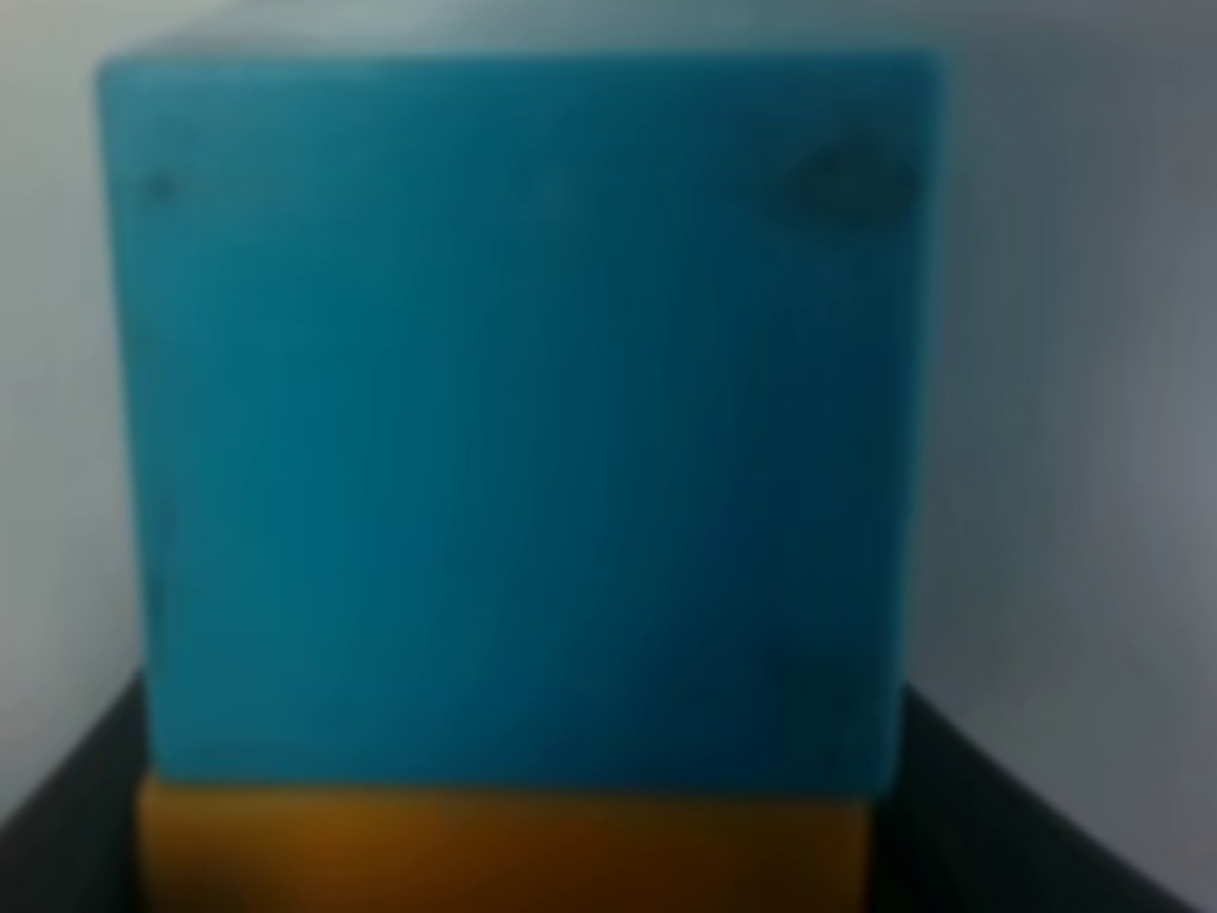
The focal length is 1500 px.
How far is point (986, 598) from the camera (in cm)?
13.0
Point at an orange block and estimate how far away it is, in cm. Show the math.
Position in the image: (504, 852)
Endpoints: (137, 842), (867, 842)
Apparent size = 867 - 137 = 730 px
Physical size ≈ 4.3 cm
Distance = focal length · physical size / apparent size = 1500 · 4.3 / 730 = 8.8 cm
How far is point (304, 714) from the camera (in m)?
0.088
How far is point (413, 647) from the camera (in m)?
0.087
